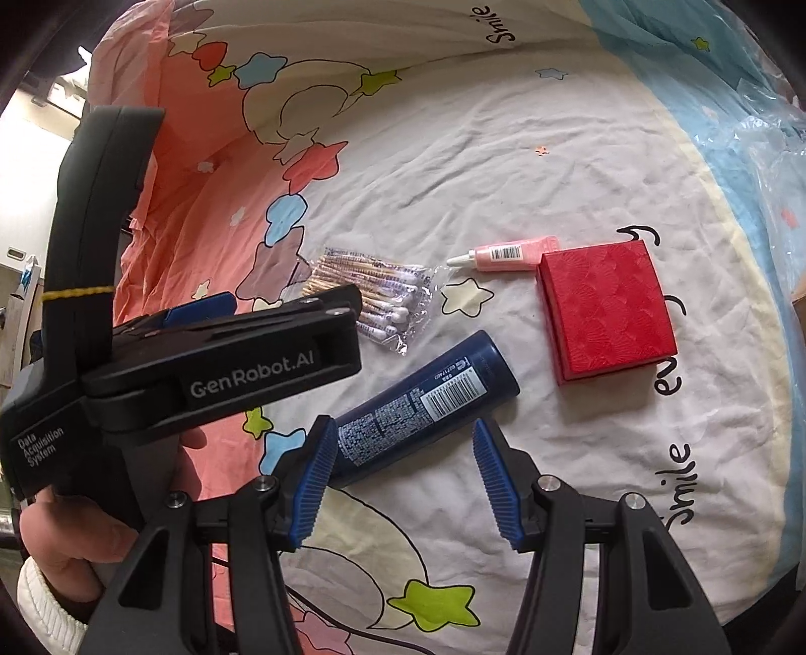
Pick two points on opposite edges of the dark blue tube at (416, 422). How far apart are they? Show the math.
Actual size ~ 3.8 cm
Endpoints: (395, 385), (429, 443)
Size in the image = sqrt((429 - 395)**2 + (443 - 385)**2) = 67 px
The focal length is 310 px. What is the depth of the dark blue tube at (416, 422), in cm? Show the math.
Distance from the camera = focal length * actual size / size in the image = 310 * 3.8 / 67 = 17.6 cm
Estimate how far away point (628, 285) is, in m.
0.130
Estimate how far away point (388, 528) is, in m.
0.185
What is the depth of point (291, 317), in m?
0.086
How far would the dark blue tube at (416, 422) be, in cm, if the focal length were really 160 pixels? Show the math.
Distance from the camera = focal length * actual size / size in the image = 160 * 3.8 / 67 = 9.1 cm
